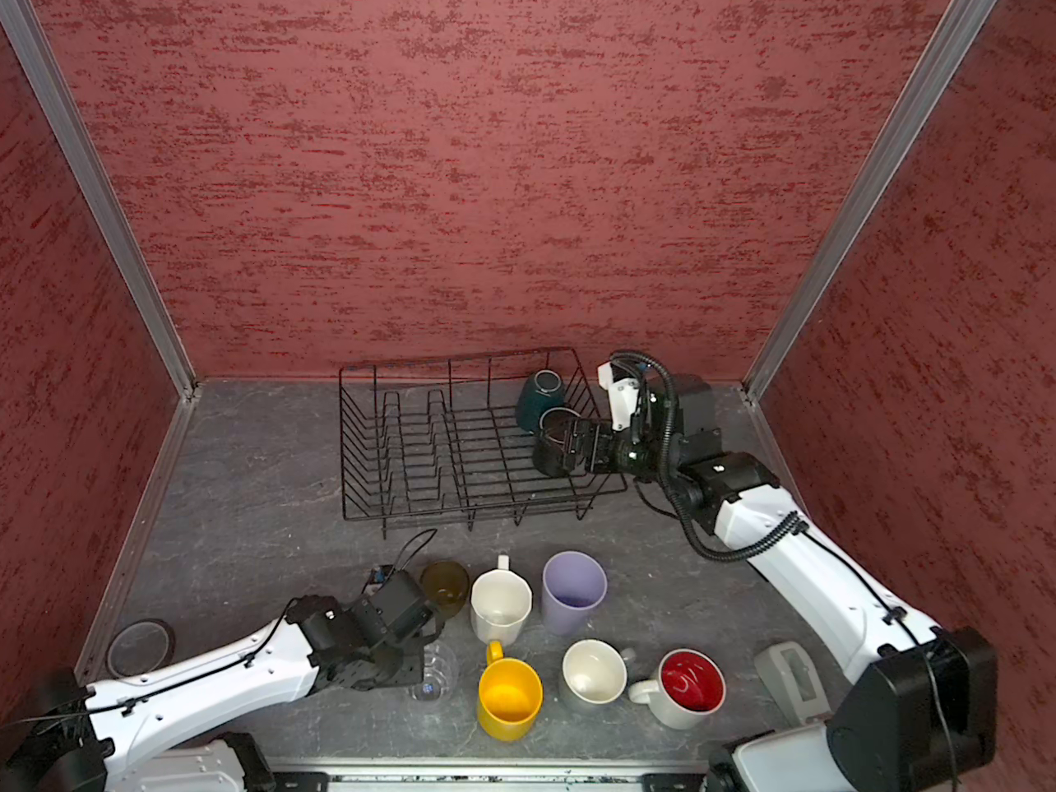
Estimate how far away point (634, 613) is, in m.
0.928
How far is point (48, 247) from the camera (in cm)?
83.9
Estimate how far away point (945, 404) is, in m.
0.814
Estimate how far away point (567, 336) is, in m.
1.185
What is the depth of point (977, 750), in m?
0.442
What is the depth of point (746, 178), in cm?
93.7
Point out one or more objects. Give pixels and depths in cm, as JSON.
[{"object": "dark green ceramic mug", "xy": [545, 391], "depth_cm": 105.0}, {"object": "yellow mug", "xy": [510, 692], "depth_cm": 83.3}, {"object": "white ceramic mug", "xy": [500, 598], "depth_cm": 87.7}, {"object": "lilac plastic cup", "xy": [573, 582], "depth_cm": 85.1}, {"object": "cream white mug", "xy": [593, 673], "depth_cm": 84.3}, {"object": "white mug red inside", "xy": [688, 687], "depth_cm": 83.6}]
